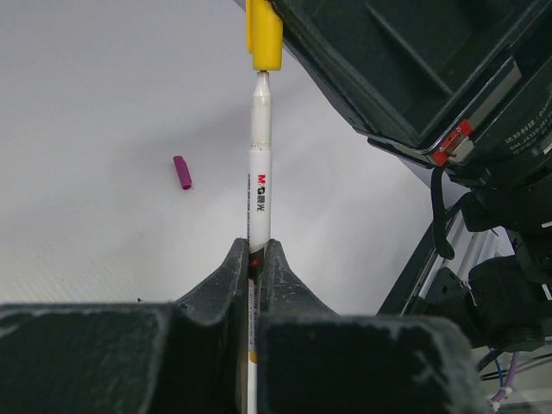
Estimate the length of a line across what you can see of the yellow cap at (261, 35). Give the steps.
Physical size ≈ 1.4 cm
Opposite edges: (246, 35), (282, 35)
Apparent size = 282 - 246 = 36 px
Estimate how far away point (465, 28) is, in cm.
13.1
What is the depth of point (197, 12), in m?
0.586
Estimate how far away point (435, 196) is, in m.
0.195
